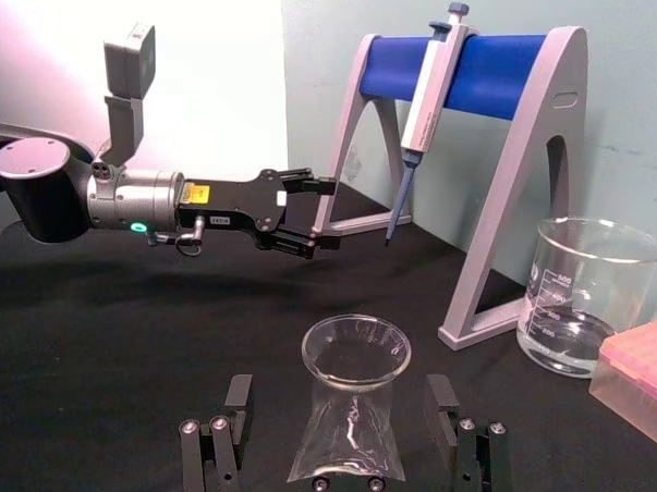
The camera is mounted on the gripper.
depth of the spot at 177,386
It's about 13.9 inches away.
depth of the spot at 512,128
It's about 13.9 inches away.
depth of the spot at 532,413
It's about 13.2 inches away.
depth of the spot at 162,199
It's about 14.7 inches away.
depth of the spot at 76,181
It's about 14.3 inches away.
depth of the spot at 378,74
It's about 20.8 inches away.
